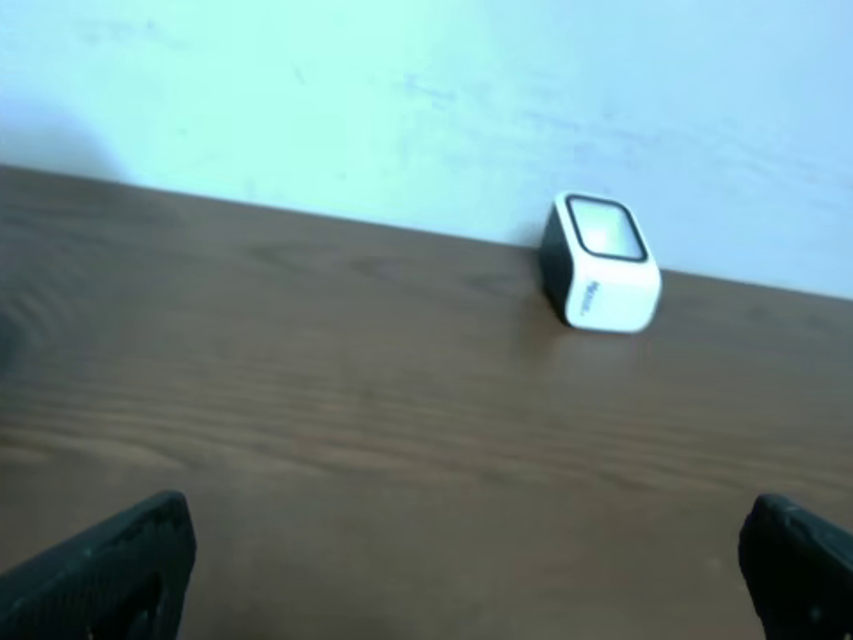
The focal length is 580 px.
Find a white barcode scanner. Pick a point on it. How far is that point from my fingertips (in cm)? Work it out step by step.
Where the fingertips would meet: pixel (457, 525), depth ≈ 9.5 cm
White barcode scanner: pixel (599, 272), depth ≈ 50.6 cm
Ahead = object depth - fingertip depth = 50.6 - 9.5 = 41.1 cm
Right of the fingertips ≈ 12.0 cm
Down from the fingertips ≈ -7.6 cm
Distance = √(ahead² + right² + down²) = √(41.1² + 12.0² + (-7.6)²) = 43.5 cm
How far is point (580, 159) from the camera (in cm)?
60.5
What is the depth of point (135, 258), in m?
0.45
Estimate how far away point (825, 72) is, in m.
0.59
